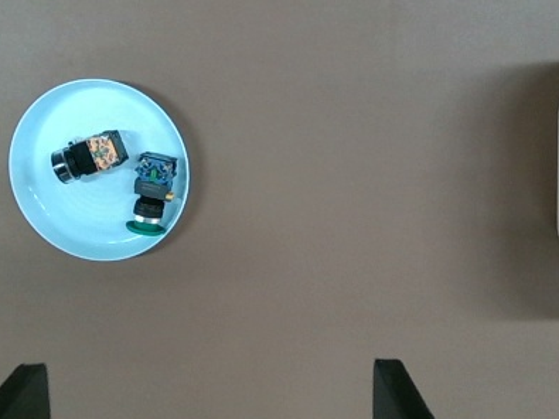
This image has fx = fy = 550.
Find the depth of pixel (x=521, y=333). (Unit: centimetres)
57.8 cm
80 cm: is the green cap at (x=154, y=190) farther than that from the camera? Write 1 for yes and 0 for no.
0
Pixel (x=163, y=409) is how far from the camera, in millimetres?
617 mm
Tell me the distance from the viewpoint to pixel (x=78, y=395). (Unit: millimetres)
618 mm
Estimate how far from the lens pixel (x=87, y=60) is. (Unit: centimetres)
52.8 cm
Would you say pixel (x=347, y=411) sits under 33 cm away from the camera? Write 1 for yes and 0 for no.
0
